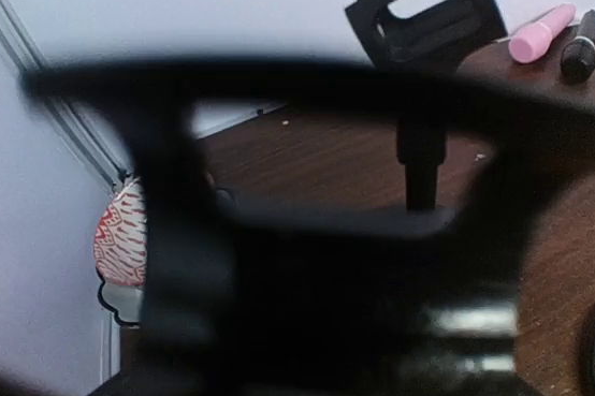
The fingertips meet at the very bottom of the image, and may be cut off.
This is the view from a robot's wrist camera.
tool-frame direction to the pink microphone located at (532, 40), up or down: Up.
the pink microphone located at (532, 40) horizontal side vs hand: Right.
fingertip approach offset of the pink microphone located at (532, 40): 33.4 centimeters.
